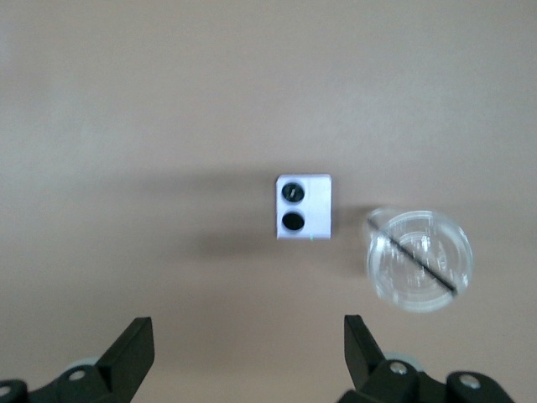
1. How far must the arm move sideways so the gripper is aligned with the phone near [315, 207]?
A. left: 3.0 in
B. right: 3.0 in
B. right: 3.0 in
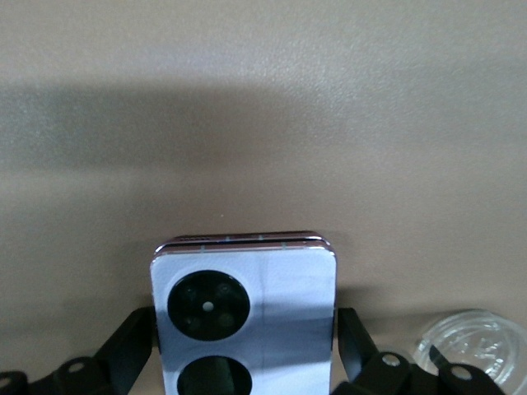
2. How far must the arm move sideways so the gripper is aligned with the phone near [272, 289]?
right: 0.5 in
